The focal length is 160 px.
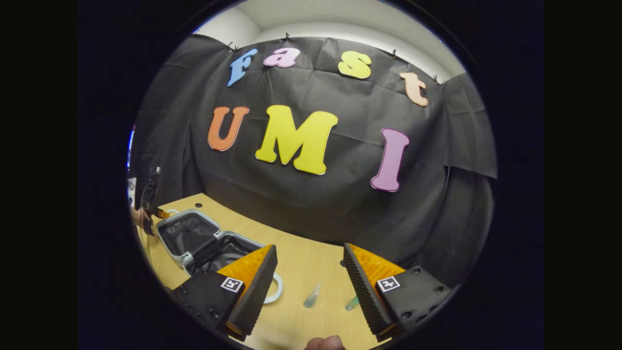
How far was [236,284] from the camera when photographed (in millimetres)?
65

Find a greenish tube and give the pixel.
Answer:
[352,303]

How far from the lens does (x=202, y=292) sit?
0.050 m

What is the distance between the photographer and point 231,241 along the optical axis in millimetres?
533

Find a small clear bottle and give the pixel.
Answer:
[311,295]

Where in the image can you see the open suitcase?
(204, 238)
